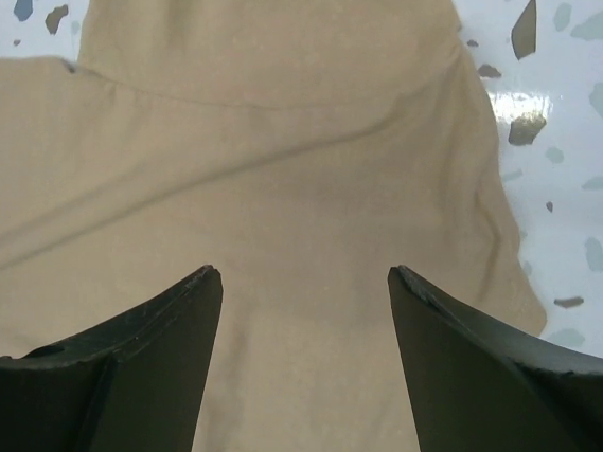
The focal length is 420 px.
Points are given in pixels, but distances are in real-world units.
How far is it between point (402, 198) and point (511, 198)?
2.16 inches

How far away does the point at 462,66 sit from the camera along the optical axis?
20.1 centimetres

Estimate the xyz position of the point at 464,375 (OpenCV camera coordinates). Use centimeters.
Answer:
(3.2, 2.9, 8.0)

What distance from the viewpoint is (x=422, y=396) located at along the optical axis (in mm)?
109

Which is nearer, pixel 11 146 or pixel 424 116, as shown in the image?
pixel 424 116

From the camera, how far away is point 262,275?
0.828 feet

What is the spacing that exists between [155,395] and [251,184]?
0.16 m

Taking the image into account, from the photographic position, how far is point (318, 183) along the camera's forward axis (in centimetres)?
23.1

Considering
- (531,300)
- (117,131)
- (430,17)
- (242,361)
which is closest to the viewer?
(430,17)

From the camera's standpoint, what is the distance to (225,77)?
227 mm

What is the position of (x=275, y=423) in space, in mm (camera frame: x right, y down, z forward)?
(-18, 132, 278)

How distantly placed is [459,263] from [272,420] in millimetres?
161

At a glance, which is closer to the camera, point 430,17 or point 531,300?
point 430,17

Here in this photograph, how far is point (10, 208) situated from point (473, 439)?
30.8 cm

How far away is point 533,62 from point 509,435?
18.8 cm

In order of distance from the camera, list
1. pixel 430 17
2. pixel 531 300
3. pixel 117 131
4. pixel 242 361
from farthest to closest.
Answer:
1. pixel 242 361
2. pixel 117 131
3. pixel 531 300
4. pixel 430 17

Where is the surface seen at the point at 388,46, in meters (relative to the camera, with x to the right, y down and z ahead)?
(0.043, -0.090, 0.206)

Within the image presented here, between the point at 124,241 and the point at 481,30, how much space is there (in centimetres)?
23.5

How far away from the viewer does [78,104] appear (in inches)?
9.84

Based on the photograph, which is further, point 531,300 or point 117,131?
point 117,131

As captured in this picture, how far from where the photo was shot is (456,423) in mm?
85

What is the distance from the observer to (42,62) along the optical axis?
0.25m

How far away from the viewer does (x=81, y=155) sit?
258mm
